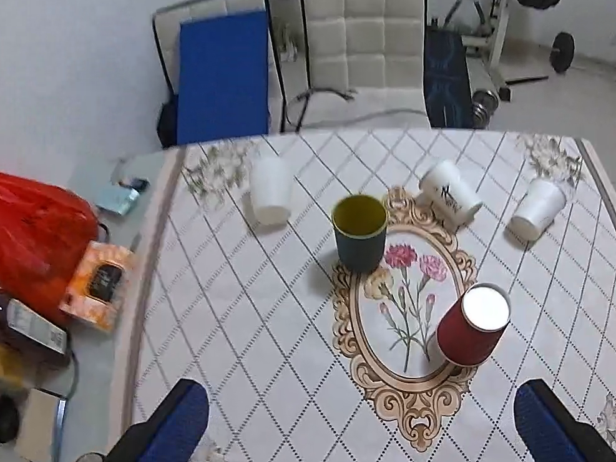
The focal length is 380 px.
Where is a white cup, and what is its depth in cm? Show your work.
Position in the image: (444, 185)
Opposite edges: (435, 206), (465, 181)
Size in pixels = √((465 − 435)² + (206 − 181)²) = 39 px
Real size ≈ 6.8 cm
Distance = focal length × real size / size in pixels = 380 × 6.8 / 39 = 66.3 cm
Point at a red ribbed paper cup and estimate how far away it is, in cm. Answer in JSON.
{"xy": [468, 334], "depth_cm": 43.0}
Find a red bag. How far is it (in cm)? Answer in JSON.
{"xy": [28, 233], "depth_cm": 50.2}
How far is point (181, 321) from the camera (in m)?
0.564
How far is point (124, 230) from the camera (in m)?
0.662
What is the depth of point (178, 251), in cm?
62.8
